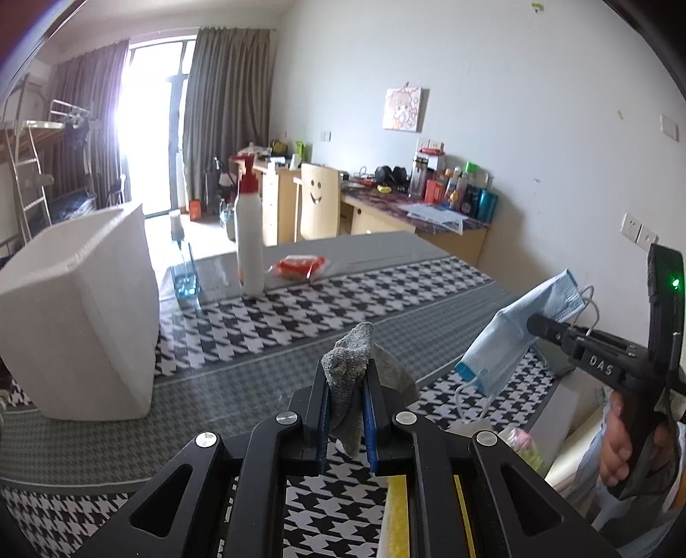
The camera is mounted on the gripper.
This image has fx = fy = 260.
**Question:** From where this photo was taken, how far away is the grey cloth at (350, 356)?
(1) 7 centimetres (2) 18 centimetres (3) 11 centimetres (4) 28 centimetres
**Answer:** 3

**Question:** How much greater is the camera distance to the red packet at (298, 266) than to the pump bottle at (250, 253)?
(1) 8 centimetres (2) 5 centimetres (3) 15 centimetres
**Answer:** 1

**Question:** Depth estimate for the yellow sponge at (397, 515), please.
(1) 7 centimetres (2) 13 centimetres
**Answer:** 2

**Question:** The spot at pixel (402, 82) — depth?
(1) 119 centimetres (2) 567 centimetres (3) 260 centimetres (4) 1239 centimetres
**Answer:** 1

**Question:** Identify the one closer to the camera: the houndstooth table at (300, 318) or the mask at (514, 339).
(1) the houndstooth table (2) the mask
**Answer:** 2

**Question:** From where this photo was taken, how far away is the spot at pixel (220, 112)?
(1) 252 centimetres (2) 497 centimetres
**Answer:** 1

**Question:** How far off is the spot at pixel (406, 332) from whoever took this picture?
(1) 34 centimetres (2) 128 centimetres (3) 53 centimetres (4) 82 centimetres
**Answer:** 1

**Question:** how far away is the spot at pixel (315, 229) from the camera in this shot
(1) 69 centimetres (2) 129 centimetres
**Answer:** 2

